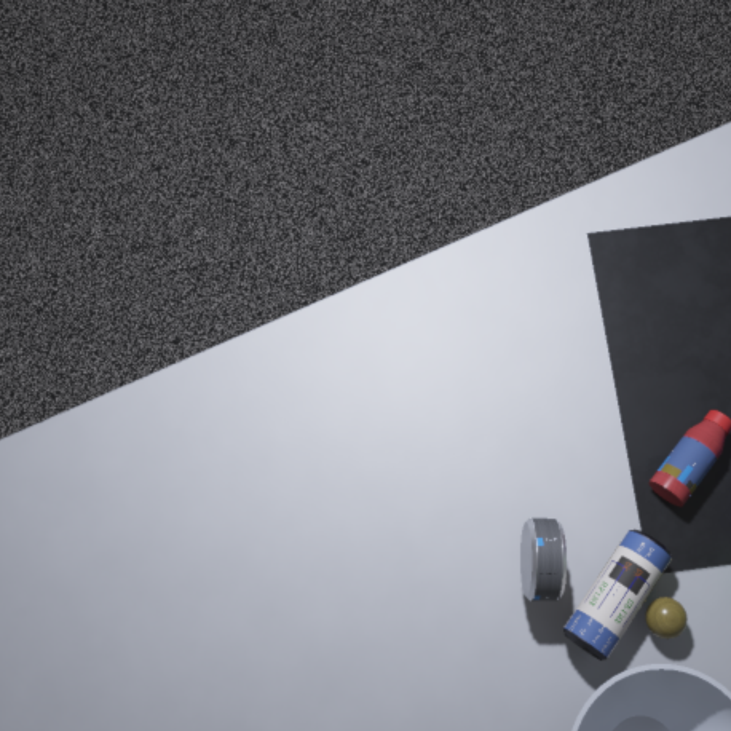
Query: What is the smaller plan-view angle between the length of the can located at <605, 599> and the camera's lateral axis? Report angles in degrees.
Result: 54
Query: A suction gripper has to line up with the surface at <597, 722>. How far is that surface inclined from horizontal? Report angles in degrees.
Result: 53
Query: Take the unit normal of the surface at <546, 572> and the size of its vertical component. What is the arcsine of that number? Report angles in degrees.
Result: 70
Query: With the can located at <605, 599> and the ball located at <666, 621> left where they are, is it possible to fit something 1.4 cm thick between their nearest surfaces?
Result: no
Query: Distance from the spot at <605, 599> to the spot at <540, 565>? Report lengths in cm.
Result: 8.6
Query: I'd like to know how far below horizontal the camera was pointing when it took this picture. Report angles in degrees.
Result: 77
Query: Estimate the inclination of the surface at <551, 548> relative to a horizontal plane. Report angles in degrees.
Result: 14
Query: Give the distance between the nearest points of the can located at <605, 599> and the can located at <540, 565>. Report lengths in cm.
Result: 2.4
